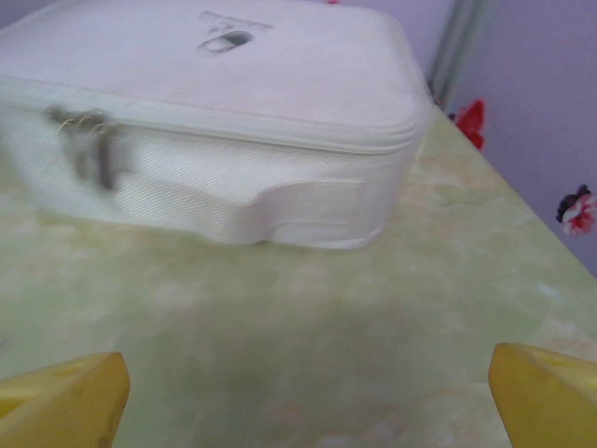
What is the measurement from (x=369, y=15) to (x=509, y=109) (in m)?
0.20

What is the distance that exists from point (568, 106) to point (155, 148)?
0.36m

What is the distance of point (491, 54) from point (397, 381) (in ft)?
1.30

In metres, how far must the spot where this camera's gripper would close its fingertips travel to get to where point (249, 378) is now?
0.10

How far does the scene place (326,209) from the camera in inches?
8.22

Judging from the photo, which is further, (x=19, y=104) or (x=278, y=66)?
(x=278, y=66)

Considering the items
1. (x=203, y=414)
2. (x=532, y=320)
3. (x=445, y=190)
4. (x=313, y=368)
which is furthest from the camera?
(x=445, y=190)

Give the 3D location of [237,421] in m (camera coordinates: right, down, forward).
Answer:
(-0.029, 0.088, 0.162)

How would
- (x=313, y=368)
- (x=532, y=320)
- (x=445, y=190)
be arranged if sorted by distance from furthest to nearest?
(x=445, y=190) > (x=532, y=320) > (x=313, y=368)

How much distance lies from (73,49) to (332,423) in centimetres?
24.2

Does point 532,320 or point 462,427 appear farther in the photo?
point 532,320

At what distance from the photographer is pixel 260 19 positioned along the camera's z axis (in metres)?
0.28

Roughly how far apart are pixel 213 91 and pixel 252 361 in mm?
141

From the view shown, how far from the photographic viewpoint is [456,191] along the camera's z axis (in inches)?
11.95

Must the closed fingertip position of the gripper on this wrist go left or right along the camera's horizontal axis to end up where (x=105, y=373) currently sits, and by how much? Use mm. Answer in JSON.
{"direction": "left", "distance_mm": 48}

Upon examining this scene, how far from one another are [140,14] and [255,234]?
0.604 ft

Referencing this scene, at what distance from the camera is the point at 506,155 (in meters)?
0.41

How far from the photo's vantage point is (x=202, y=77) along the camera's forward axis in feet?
0.66

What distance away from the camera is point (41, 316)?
18.6cm

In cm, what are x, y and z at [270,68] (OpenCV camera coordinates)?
(-1.8, -9.5, 22.0)

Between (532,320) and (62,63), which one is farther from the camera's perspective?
(532,320)

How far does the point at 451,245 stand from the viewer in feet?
0.84

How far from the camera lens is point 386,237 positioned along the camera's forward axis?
0.26m

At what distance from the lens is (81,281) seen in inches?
8.03

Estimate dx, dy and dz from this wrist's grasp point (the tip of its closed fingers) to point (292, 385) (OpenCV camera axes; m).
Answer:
(-0.006, 0.042, 0.083)

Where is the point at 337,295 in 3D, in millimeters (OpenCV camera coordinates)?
(21, 42, 217)

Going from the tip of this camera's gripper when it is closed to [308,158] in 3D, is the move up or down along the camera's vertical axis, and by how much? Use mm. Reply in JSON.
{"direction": "up", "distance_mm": 70}
